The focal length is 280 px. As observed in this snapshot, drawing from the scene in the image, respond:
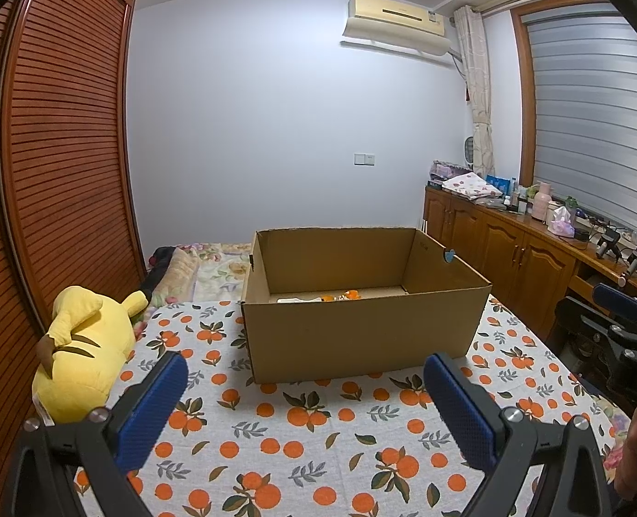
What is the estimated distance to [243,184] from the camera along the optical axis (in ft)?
6.799

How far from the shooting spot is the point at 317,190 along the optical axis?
2.202 m

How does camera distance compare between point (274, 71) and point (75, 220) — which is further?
point (274, 71)

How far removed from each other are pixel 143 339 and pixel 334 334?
1.017ft

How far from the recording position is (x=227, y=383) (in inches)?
12.62

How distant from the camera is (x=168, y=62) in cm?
155.3

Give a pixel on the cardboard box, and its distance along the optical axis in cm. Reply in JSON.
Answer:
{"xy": [359, 335], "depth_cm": 30.7}

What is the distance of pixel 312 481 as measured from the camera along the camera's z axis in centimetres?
20.5

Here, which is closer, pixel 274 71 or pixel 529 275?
pixel 529 275

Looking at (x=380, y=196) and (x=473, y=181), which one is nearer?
(x=473, y=181)

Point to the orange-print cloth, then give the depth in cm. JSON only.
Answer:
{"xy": [309, 449], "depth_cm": 24.0}

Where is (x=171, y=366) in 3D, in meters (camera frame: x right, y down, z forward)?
(-0.053, 0.038, 0.087)

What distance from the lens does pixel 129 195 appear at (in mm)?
1057

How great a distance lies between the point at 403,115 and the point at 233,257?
1.772 m

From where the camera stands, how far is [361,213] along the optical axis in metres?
2.346

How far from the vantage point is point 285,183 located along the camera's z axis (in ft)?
6.996

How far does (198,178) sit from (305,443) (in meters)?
2.115

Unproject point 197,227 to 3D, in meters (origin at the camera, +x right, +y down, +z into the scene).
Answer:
(-0.973, -0.256, 2.125)

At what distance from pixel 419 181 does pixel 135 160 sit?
237.2 centimetres
